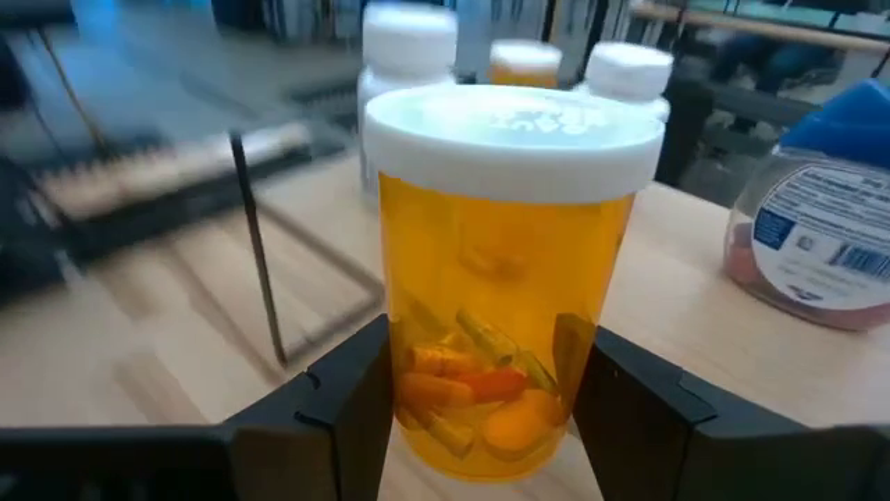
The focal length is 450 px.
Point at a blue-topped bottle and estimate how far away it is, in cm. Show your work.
Pixel: (808, 234)
Endpoints: (807, 116), (807, 319)
Apparent span = 319 − 116 = 203 px
True span ≈ 8.6 cm
Distance from the camera = focal length × true span / apparent span = 450 × 8.6 / 203 = 19.1 cm
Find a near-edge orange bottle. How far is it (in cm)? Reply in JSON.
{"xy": [518, 164], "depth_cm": 5.8}
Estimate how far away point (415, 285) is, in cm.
7.6
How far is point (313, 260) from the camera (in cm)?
44.1
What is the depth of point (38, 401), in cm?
30.0
